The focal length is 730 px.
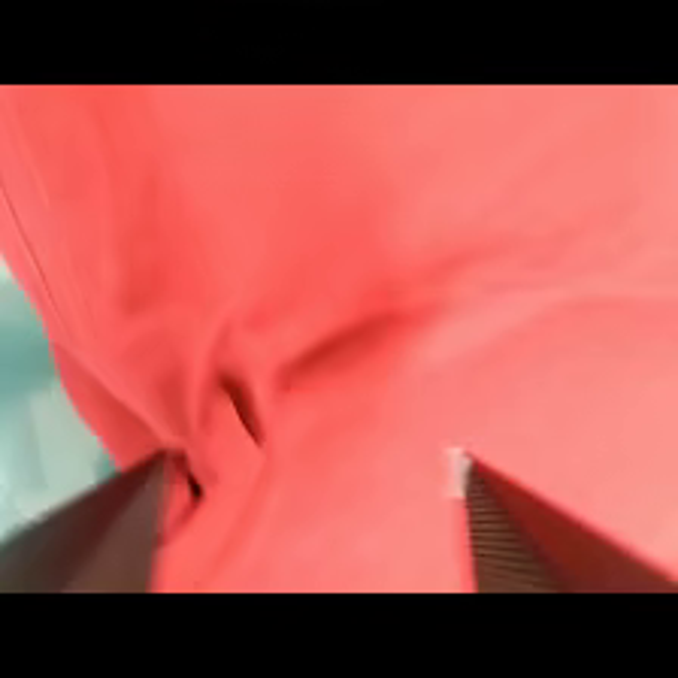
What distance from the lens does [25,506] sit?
0.218 meters

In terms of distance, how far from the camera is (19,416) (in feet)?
0.692

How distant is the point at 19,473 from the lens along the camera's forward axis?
0.706 ft

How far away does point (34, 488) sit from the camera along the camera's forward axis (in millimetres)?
218

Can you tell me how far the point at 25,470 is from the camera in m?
0.216
